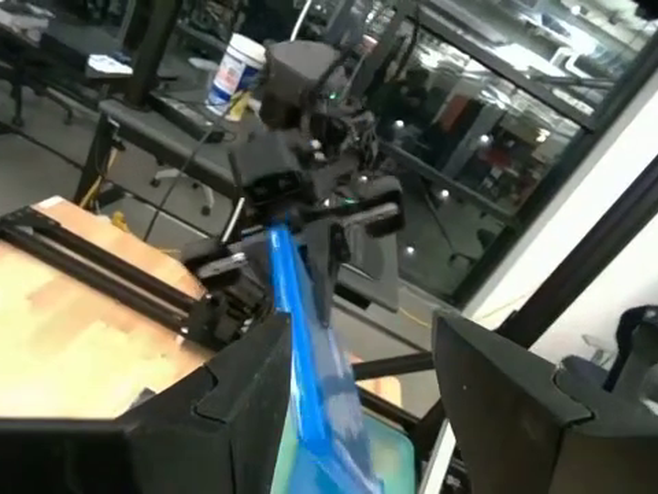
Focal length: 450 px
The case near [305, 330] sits 0.25 m from the camera.
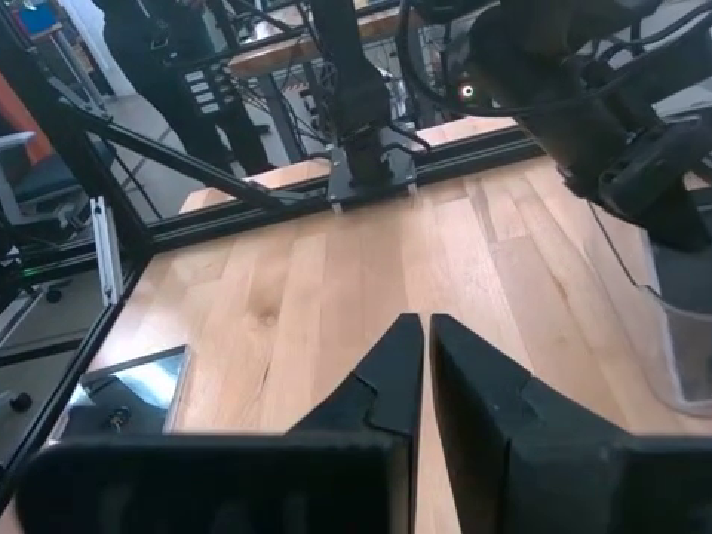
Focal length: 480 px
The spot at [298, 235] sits 0.65 m from the camera.
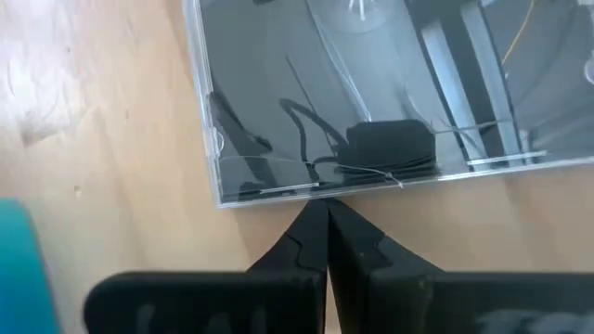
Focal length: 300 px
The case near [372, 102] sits 0.10 m from the camera.
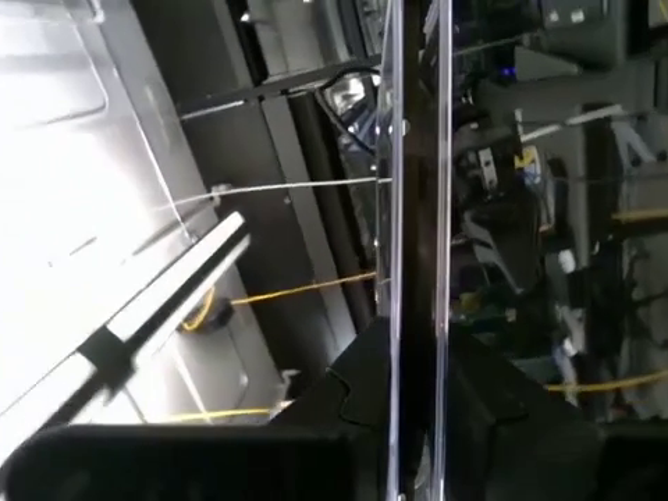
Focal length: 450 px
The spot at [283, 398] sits 4.37 m from the camera.
